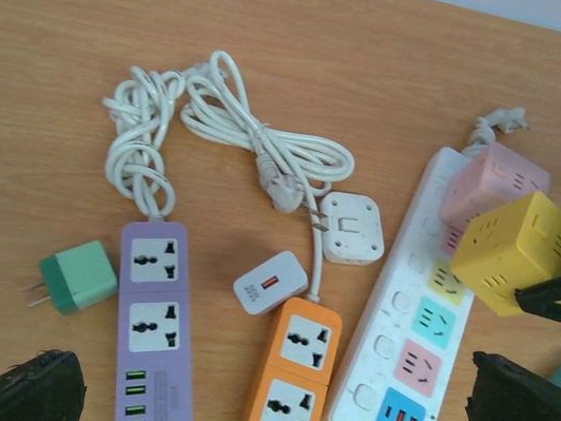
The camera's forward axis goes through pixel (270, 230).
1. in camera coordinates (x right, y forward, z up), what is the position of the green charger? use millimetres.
(-137, 293, -33)
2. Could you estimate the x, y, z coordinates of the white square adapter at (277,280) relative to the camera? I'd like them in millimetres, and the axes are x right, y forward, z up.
(5, 296, -36)
